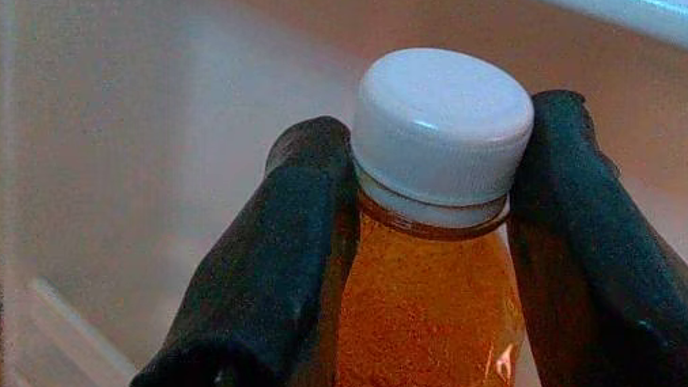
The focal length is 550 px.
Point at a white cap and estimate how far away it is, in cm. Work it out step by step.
Position in the image: (443, 120)
Edges: (356, 105), (515, 165)
Apparent size = √((515 - 356)² + (165 - 105)²) = 170 px
Physical size ≈ 2.5 cm
Depth = focal length × physical size / apparent size = 550 × 2.5 / 170 = 8.1 cm
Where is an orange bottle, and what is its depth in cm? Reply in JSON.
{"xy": [431, 326], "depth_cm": 9.6}
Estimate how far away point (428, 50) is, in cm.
9.5
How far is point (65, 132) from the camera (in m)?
0.243
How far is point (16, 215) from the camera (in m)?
0.245
